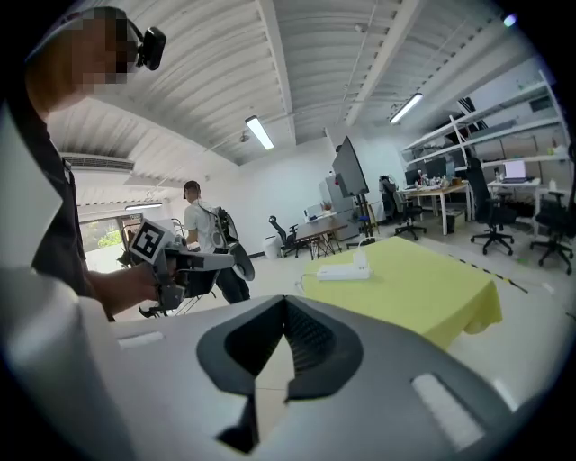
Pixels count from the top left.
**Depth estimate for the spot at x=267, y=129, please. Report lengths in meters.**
The spot at x=267, y=129 appears at a camera distance of 2.55 m.

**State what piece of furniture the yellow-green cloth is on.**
The yellow-green cloth is draped over a table.

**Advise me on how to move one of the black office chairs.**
Hold the backrest and roll it gently.

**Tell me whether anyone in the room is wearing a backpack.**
Yes, a person in the background is wearing a backpack.

